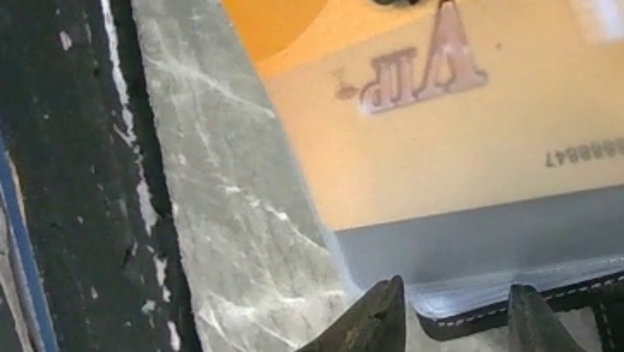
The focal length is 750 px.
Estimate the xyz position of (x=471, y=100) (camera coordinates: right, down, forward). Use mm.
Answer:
(27, -13, 127)

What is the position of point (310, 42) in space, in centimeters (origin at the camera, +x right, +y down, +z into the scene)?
(0.0, -2.4, 14.0)

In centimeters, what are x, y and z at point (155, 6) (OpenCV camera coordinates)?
(-3.8, -4.3, 20.2)

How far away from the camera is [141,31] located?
0.208 m

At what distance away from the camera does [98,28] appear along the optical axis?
0.216 m

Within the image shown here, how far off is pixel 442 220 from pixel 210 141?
0.263 feet

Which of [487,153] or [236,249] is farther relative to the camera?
[236,249]

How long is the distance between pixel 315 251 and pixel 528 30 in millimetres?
92

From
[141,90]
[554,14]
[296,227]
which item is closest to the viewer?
[554,14]

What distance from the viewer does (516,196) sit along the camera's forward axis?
131 mm

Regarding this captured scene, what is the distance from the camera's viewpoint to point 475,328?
16.1cm

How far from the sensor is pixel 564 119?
11.9 cm

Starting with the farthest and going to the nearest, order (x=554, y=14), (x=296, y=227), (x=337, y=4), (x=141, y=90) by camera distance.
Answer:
(x=141, y=90)
(x=296, y=227)
(x=337, y=4)
(x=554, y=14)

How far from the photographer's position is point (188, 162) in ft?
0.689

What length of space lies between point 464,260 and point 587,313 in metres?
0.029

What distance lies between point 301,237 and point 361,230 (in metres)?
0.040

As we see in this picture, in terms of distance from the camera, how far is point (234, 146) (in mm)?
198

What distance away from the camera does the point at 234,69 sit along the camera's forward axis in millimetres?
191

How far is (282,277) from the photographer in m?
0.200

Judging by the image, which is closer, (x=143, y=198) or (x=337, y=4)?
(x=337, y=4)

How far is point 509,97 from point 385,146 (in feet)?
0.090

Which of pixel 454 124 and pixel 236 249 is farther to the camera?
pixel 236 249

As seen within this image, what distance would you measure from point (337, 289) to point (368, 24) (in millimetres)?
79
